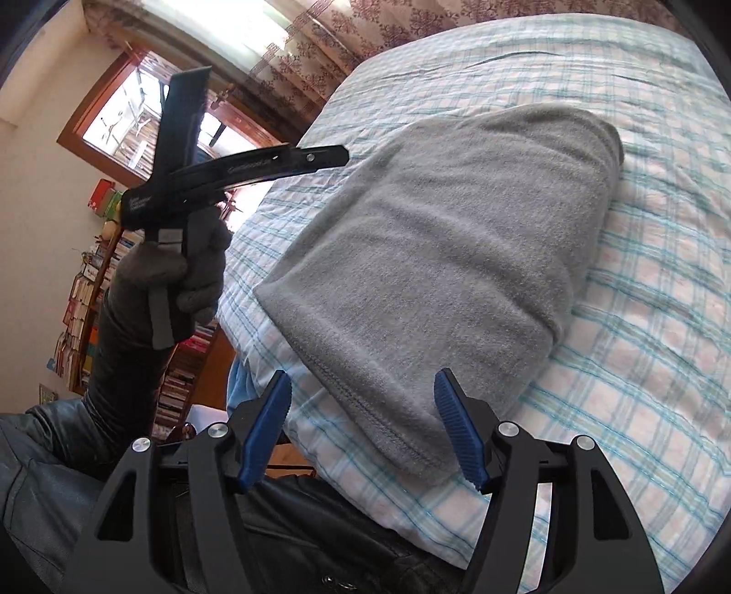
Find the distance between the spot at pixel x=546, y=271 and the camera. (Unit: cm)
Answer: Roughly 11.9 centimetres from the viewpoint.
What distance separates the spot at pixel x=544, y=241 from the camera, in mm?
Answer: Looks like 124 millimetres.
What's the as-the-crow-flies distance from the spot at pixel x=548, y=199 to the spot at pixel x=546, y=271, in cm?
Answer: Just about 4.8 centimetres.
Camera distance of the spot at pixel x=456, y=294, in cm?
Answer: 14.9 centimetres from the camera.
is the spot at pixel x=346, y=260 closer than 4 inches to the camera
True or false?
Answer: false
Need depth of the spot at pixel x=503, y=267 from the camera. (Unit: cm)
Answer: Around 13.5 centimetres.
